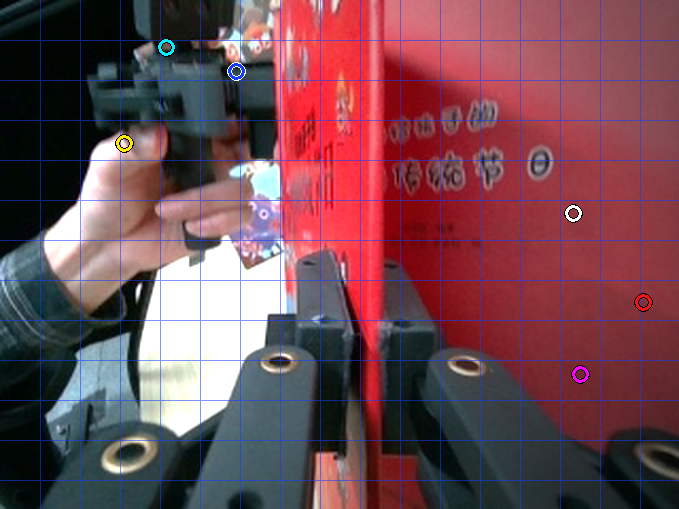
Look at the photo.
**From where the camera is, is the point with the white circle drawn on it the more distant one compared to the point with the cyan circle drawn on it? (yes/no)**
No.

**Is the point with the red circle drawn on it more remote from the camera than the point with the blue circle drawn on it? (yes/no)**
No.

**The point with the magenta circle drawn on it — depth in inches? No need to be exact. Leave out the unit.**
7

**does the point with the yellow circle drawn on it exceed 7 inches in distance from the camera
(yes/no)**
Yes.

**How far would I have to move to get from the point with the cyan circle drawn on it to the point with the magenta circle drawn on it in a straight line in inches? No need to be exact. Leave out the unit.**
10

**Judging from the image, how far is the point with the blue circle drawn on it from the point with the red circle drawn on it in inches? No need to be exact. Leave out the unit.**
8

